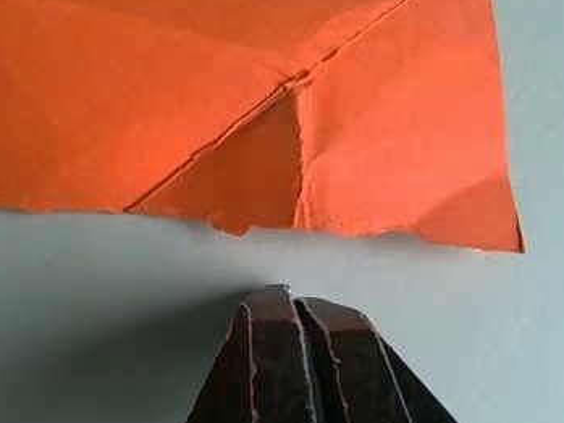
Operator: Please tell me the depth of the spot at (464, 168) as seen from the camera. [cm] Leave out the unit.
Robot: 12.3
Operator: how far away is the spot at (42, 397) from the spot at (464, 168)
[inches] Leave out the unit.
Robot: 3.3
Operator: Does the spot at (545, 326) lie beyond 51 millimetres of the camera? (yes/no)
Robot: yes
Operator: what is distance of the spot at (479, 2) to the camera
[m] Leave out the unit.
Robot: 0.134
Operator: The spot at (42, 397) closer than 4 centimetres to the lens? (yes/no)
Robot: no
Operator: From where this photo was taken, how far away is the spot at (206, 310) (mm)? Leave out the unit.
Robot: 101
